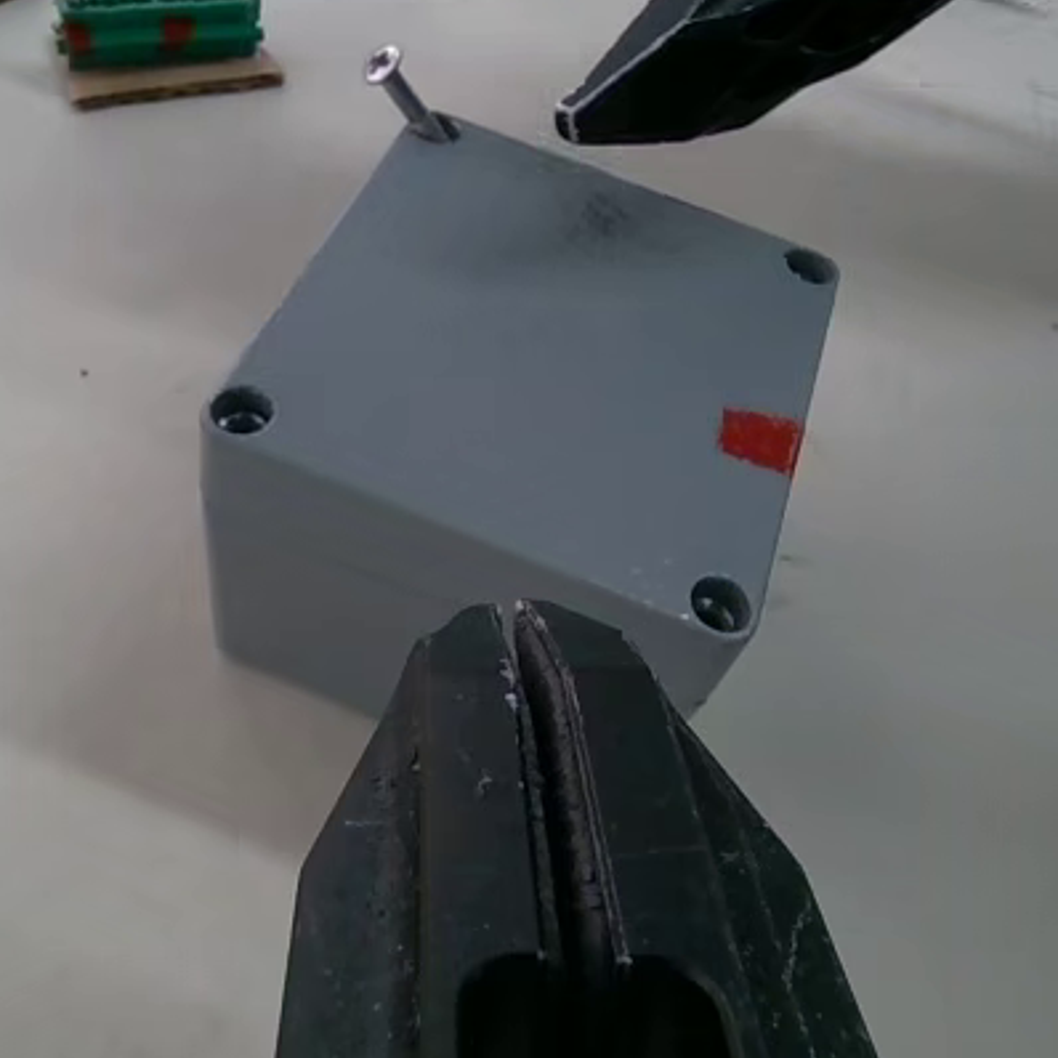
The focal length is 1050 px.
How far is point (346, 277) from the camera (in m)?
0.138
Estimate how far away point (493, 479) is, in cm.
12.7
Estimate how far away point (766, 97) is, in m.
0.151
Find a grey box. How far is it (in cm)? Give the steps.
Position in the image: (530, 381)
Endpoints: (246, 357), (775, 544)
Size in pixels = sqrt((775 - 246)**2 + (544 - 357)**2) = 561 px
Physical size ~ 6.9 cm
Distance = focal length * physical size / size in pixels = 1050 * 6.9 / 561 = 12.9 cm
